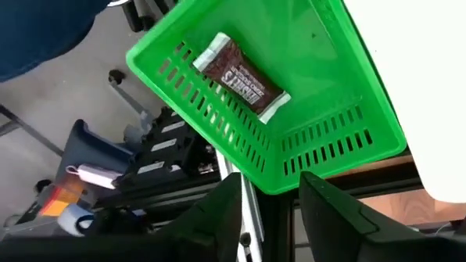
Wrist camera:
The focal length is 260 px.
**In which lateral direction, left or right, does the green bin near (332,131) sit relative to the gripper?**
right

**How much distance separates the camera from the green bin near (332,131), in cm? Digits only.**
20.6

